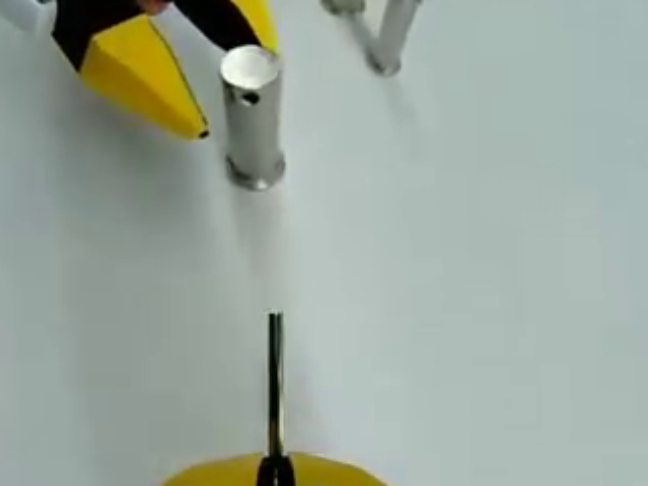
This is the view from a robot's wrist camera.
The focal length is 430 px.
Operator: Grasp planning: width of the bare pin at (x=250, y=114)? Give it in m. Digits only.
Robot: 0.018
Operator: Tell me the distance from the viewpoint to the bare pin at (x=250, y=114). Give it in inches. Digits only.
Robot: 5.2
